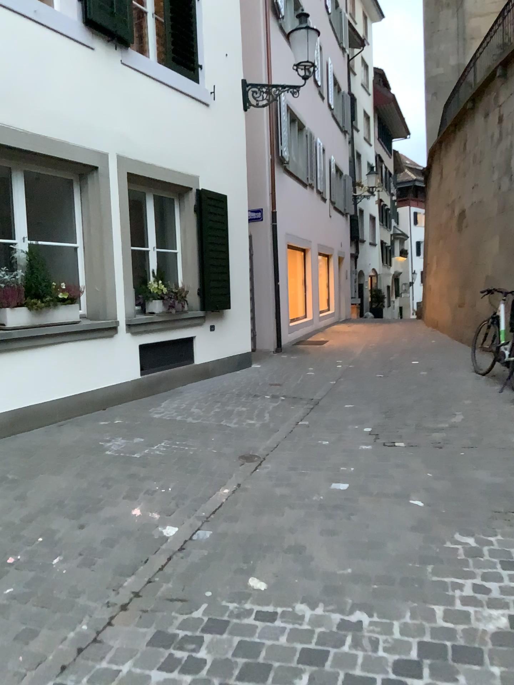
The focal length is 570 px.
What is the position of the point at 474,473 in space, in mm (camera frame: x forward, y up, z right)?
(3527, -863, 1356)

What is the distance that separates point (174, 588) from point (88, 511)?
3.27 ft

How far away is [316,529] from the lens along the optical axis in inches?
115

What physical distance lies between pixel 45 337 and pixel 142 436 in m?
1.24

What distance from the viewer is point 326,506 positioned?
323cm

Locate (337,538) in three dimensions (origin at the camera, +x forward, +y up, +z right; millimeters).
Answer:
(2816, -1008, 405)

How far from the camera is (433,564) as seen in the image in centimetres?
248

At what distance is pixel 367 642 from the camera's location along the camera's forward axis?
78.3 inches

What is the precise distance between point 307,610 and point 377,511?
3.27 feet

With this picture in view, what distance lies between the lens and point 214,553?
2.75 metres

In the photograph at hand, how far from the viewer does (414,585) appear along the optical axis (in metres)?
2.32

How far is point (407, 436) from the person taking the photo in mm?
4449

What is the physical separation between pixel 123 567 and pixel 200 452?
170 centimetres

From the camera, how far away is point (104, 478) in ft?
12.2

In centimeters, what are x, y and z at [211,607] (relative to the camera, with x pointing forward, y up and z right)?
(230, -110, -18)

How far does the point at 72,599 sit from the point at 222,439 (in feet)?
7.68

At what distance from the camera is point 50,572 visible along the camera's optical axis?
8.55ft
